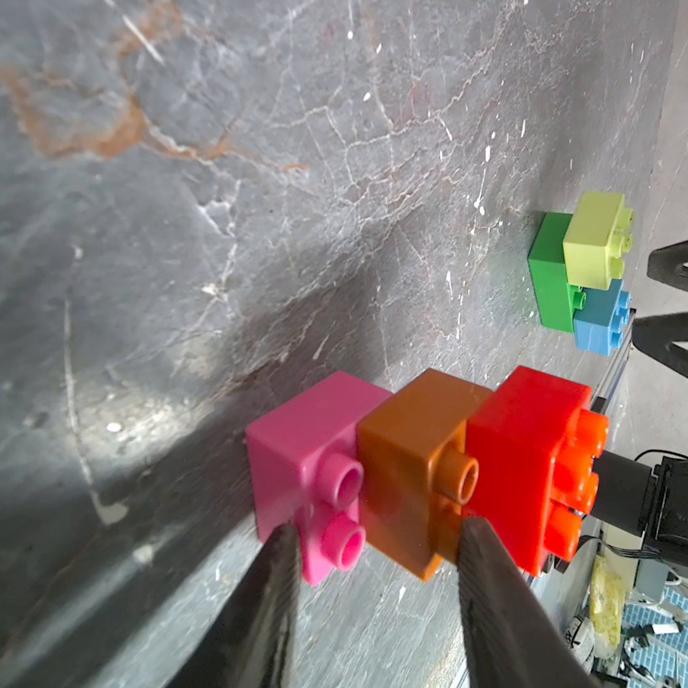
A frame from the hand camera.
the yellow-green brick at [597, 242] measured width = 3 cm
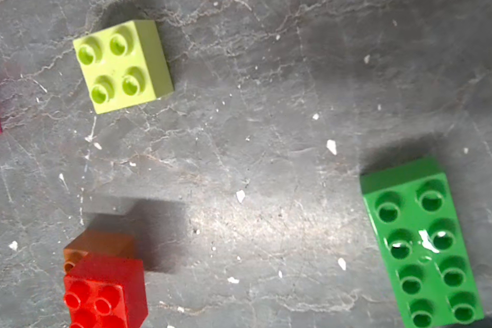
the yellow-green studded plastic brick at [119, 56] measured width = 4 cm
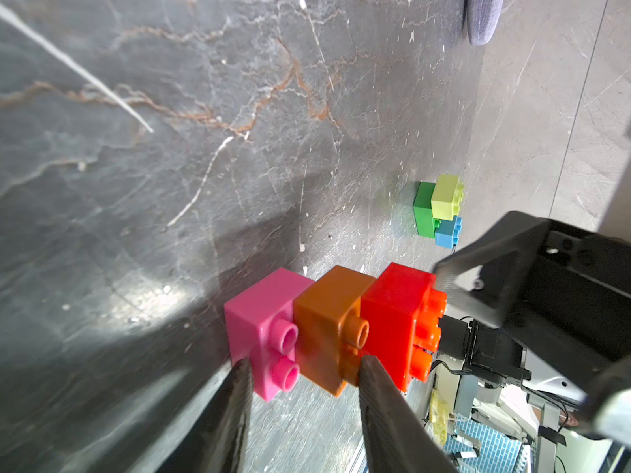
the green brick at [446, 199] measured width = 3 cm
